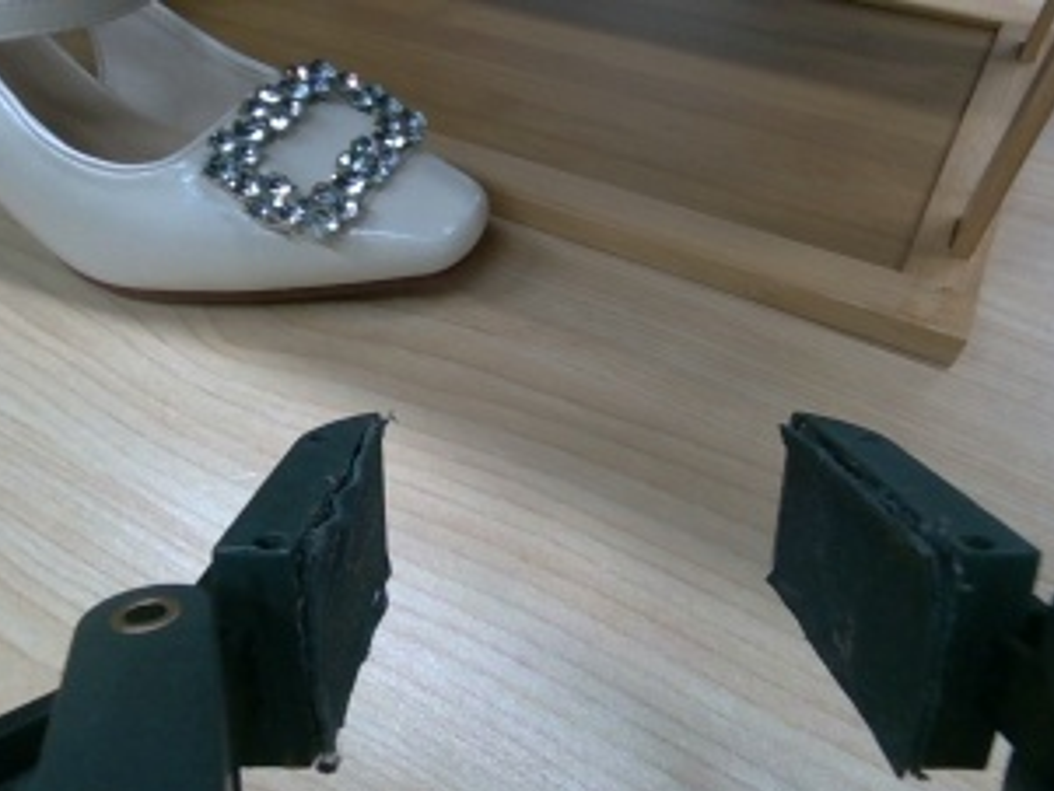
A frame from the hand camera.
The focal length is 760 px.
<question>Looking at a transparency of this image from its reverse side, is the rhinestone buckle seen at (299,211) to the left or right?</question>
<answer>Right</answer>
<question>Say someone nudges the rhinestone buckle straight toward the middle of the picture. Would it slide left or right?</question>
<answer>Right</answer>
